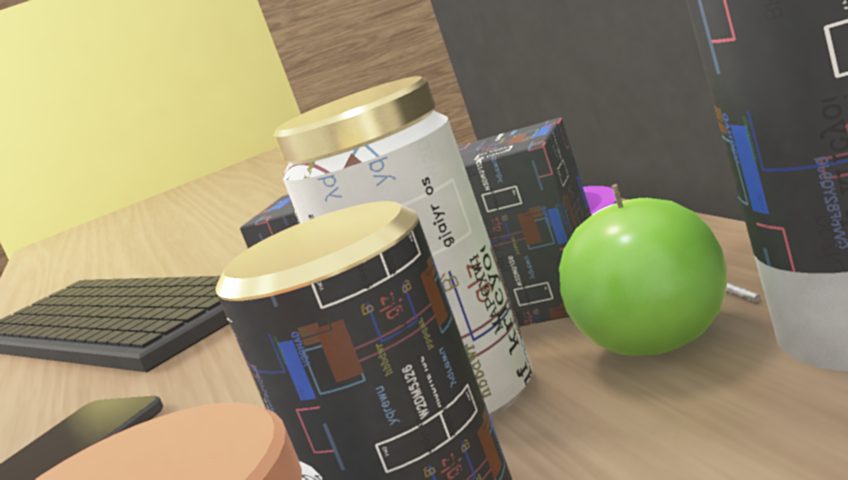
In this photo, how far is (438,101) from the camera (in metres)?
3.503

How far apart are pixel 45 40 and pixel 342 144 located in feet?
4.206

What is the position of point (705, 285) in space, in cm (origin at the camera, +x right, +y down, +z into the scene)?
(11.5, 1.9, 39.3)

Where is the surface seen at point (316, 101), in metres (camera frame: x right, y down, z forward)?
(-0.394, -0.508, 3.534)

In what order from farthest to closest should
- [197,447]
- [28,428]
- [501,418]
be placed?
[28,428] > [501,418] > [197,447]

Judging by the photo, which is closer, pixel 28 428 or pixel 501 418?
pixel 501 418

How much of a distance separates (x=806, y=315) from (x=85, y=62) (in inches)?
54.42

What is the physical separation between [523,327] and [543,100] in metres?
0.990

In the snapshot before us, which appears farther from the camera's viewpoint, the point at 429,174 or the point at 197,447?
the point at 429,174

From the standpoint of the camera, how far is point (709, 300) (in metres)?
0.396

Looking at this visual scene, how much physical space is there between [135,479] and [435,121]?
0.216m

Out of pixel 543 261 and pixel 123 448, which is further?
pixel 543 261

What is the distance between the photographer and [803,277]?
35.4 cm

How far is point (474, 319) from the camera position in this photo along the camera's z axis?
0.402 m

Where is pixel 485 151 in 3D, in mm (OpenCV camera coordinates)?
(32, -46, 499)

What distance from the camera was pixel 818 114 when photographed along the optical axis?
1.064 ft

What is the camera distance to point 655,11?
3.575ft

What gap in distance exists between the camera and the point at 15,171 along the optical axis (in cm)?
151.3

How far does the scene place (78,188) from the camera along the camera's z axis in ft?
5.076

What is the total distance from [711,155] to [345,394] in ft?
2.983

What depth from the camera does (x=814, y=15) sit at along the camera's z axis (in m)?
0.313

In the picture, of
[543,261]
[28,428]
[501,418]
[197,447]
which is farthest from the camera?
[28,428]

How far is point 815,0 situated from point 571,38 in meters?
1.005
